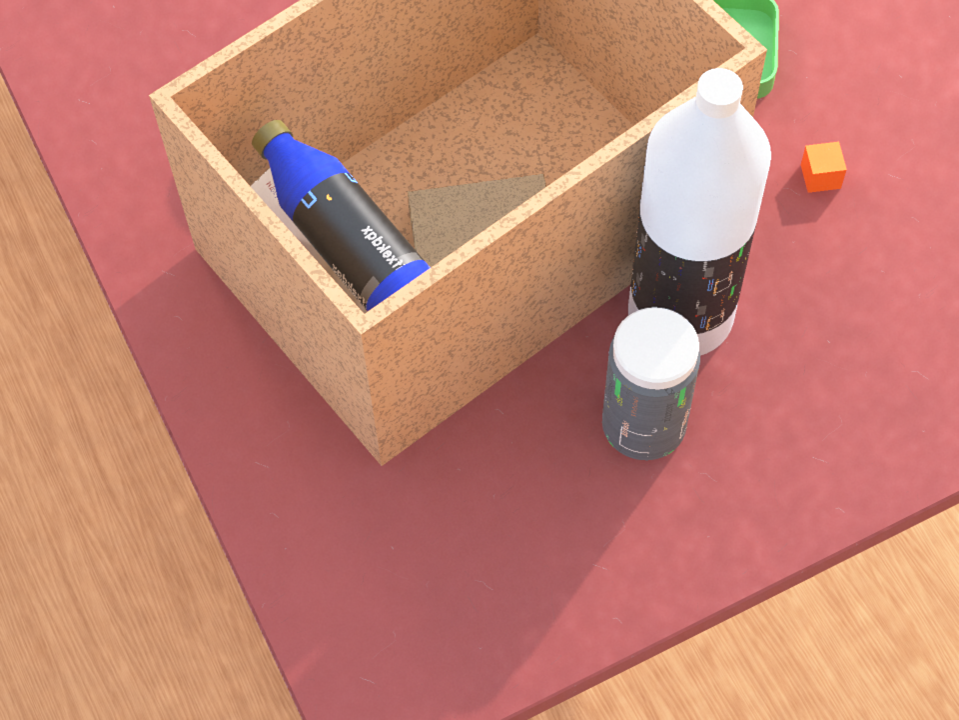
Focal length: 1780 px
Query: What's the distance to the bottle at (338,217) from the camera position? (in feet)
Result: It's about 4.4 feet away.
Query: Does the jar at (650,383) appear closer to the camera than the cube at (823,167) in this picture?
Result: yes
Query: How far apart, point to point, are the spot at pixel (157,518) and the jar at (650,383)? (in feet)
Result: Around 3.9 feet, point to point.
